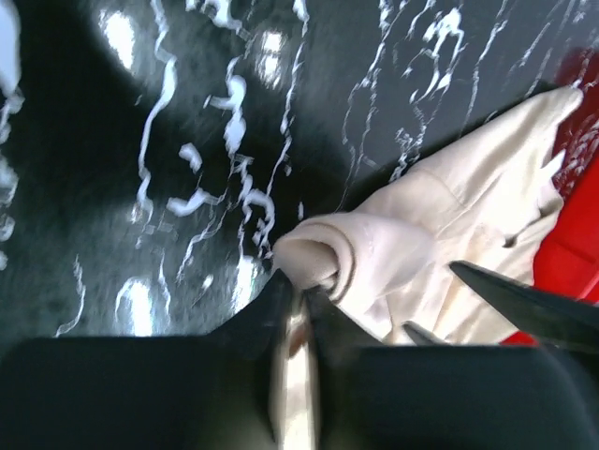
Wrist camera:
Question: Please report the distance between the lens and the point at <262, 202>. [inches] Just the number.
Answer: 6.8

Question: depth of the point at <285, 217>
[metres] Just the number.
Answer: 0.188

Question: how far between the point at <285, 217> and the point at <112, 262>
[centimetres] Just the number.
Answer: 8.2

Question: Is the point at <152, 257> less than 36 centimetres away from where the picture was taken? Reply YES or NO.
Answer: YES

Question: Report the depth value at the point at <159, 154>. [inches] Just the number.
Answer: 5.2

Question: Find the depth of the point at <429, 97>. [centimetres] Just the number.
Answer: 20.1

